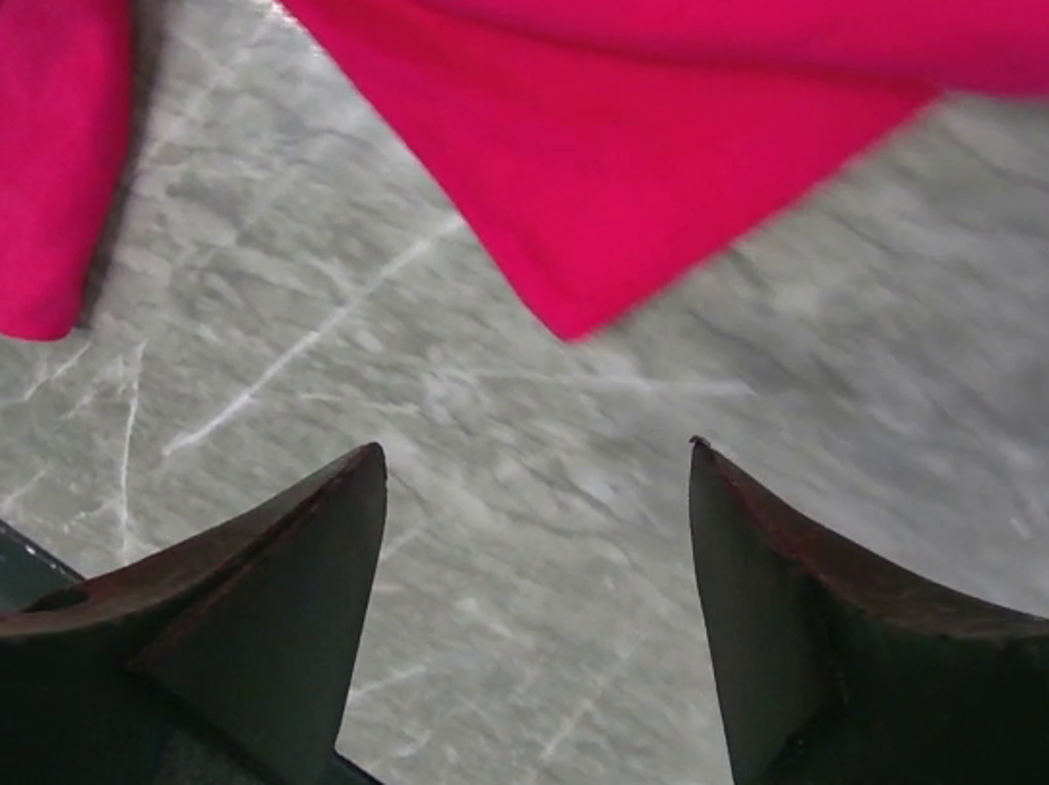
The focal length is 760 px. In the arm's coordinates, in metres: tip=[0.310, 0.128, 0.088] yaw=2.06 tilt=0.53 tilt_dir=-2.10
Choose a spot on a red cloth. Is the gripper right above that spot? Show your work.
Red cloth: at (620, 84)
Going straight down, the gripper lands at: (625, 327)
Offset right in the picture ≈ -0.003 m
Offset up in the picture ≈ 0.065 m
Picture right, in the arm's axes = (cos(yaw), sin(yaw)) = (cos(2.06), sin(2.06)) = (-0.470, 0.883)
Picture up, in the arm's axes = (-sin(yaw), cos(yaw)) = (-0.883, -0.470)
Move = offset right * picture right + offset up * picture up = -0.003 * (-0.470, 0.883) + 0.065 * (-0.883, -0.470) = (-0.056, -0.033) m
New position = tip + move = (0.310, 0.128) + (-0.056, -0.033) = (0.254, 0.095) m
Length of the move = sqrt((-0.056)^2 + (-0.033)^2) = 0.065 m
Lined up (within 0.02 m)? 0.065 >= 0.02, so no
